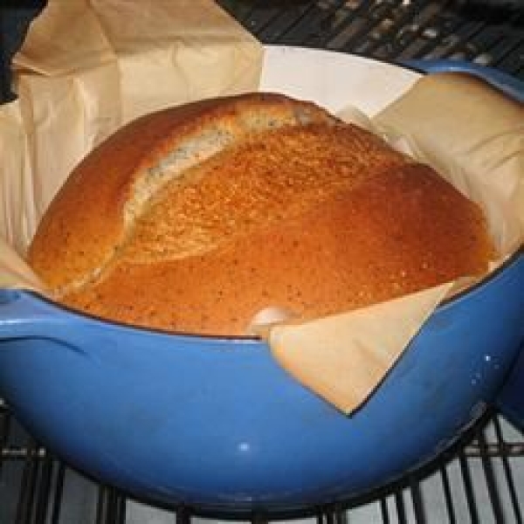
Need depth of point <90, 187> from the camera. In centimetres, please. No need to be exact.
98
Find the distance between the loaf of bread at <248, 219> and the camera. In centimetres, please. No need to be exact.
94
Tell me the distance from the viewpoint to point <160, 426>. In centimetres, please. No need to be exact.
89
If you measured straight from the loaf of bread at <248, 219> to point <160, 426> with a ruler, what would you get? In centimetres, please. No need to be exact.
12
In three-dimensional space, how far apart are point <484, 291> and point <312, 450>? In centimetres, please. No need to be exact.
11
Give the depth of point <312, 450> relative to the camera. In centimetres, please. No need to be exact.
90
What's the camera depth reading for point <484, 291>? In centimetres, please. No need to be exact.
89
